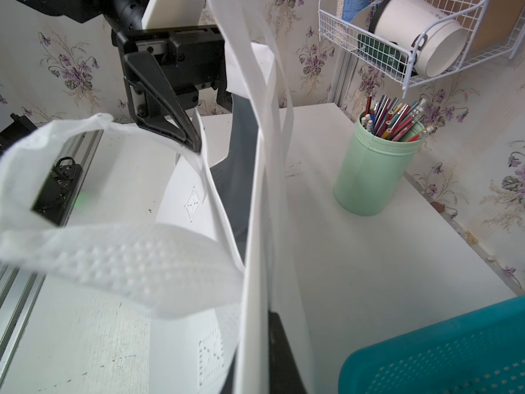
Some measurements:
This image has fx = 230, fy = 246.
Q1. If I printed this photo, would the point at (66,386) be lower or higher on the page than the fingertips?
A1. Lower.

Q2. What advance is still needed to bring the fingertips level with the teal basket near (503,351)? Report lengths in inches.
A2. 4.4

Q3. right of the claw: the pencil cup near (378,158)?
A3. Yes.

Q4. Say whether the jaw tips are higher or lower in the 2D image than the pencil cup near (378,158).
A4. Lower.

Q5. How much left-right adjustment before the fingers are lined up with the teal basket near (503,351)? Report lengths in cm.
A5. 30.8 to the right

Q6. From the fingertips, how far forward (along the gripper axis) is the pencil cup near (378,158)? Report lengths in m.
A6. 0.282

